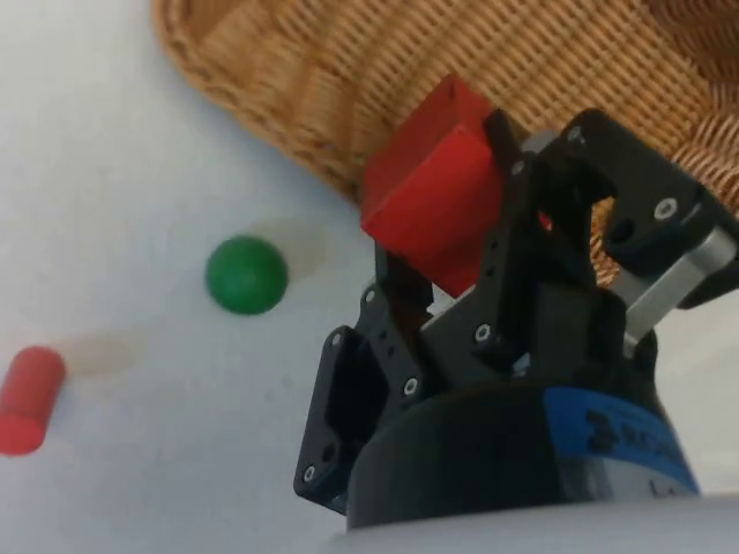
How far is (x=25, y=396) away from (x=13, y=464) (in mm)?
99

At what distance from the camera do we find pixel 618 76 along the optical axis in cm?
36.8

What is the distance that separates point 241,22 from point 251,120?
0.157 feet

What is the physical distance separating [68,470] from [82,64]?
259mm

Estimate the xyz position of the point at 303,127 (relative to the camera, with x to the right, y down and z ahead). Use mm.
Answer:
(-31, -72, 313)

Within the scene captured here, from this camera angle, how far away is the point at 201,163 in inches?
14.39

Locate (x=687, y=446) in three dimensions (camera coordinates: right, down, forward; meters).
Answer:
(0.242, 0.120, 0.543)

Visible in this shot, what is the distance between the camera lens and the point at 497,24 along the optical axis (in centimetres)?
34.3

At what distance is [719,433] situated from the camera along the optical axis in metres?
0.54

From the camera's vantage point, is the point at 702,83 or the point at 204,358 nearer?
the point at 702,83

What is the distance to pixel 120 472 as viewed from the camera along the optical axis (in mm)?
461

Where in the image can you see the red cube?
[433, 200]

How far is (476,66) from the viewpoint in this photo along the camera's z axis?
0.35 metres

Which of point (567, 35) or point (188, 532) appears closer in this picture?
point (567, 35)

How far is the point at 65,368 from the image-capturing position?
0.41 meters

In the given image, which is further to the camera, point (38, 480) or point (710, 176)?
point (38, 480)

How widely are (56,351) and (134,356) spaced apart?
0.140ft

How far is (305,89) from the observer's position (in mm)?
325
